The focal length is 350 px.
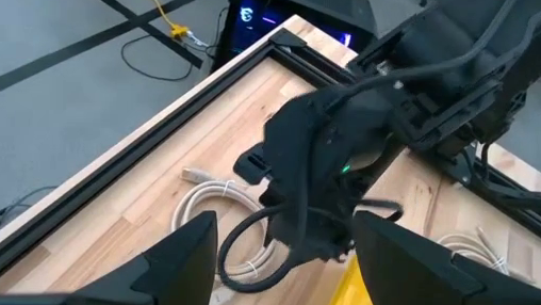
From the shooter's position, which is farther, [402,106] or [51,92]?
[51,92]

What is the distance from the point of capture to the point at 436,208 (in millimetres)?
572

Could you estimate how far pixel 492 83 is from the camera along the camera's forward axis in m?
0.231

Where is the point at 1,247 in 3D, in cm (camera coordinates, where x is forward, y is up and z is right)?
(32.4, -9.4, -26.7)

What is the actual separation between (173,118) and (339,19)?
3.045ft

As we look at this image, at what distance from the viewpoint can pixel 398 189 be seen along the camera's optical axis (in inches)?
22.50

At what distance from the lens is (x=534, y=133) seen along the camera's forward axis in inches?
101.36

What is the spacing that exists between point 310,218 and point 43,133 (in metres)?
1.453

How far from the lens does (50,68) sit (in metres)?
1.568

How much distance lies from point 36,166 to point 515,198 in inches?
57.90

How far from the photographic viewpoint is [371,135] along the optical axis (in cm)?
23.8

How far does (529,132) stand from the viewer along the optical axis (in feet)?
8.409

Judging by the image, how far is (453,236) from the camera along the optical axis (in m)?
0.541

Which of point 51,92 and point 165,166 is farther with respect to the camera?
point 51,92

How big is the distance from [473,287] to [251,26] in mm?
1355

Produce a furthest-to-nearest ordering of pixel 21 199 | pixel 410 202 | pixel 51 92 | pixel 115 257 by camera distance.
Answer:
1. pixel 51 92
2. pixel 21 199
3. pixel 410 202
4. pixel 115 257

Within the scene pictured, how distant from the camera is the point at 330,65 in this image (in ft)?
2.277

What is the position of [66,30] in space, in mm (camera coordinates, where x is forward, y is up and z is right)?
(1747, 626, -1049)

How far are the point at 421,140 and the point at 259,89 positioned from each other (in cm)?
40.7

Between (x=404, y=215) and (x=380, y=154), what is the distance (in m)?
0.322

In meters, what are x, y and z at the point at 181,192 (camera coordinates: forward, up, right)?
(0.441, -0.052, -0.116)

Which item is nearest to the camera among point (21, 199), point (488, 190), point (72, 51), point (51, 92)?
point (488, 190)
